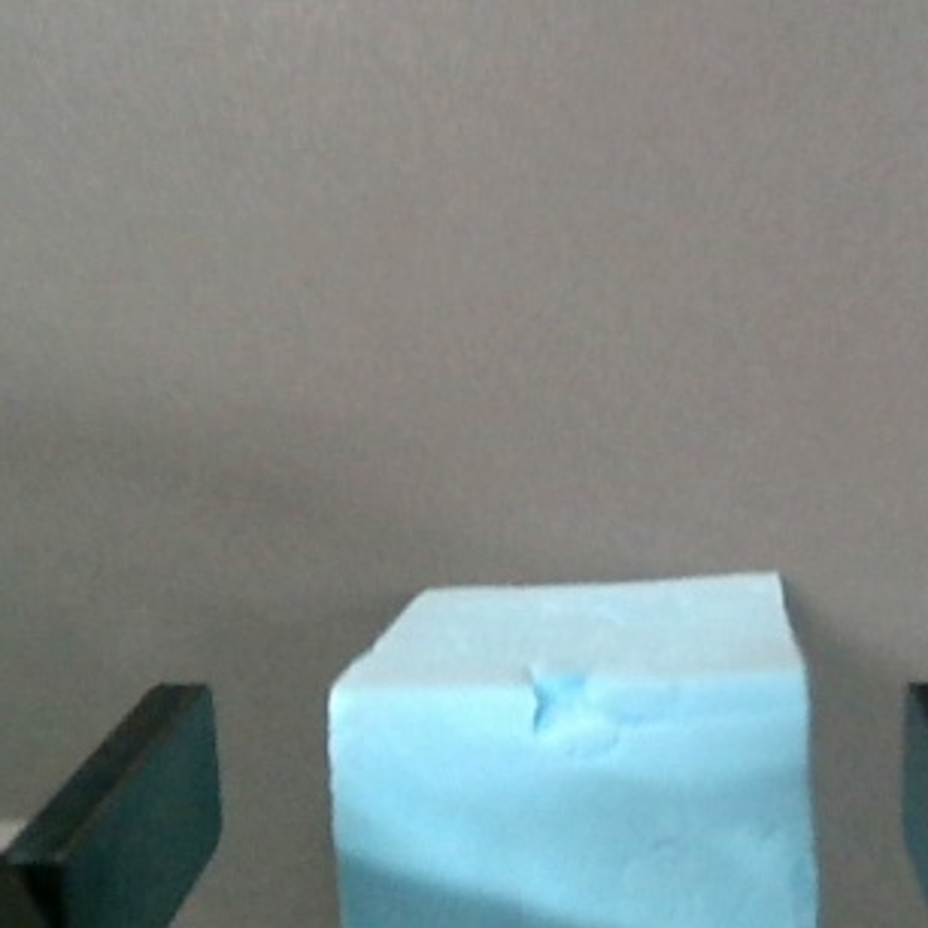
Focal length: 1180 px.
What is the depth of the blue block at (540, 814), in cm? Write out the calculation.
True size ≈ 5.9 cm
Edges: (334, 825), (806, 802)
Size in pixels = sqrt((806 - 334)^2 + (825 - 802)^2) = 473 px
Depth = focal length * true size / size in pixels = 1180 * 5.9 / 473 = 14.7 cm
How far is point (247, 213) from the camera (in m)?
0.20
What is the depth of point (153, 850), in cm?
13.3
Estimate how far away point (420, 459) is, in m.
0.20
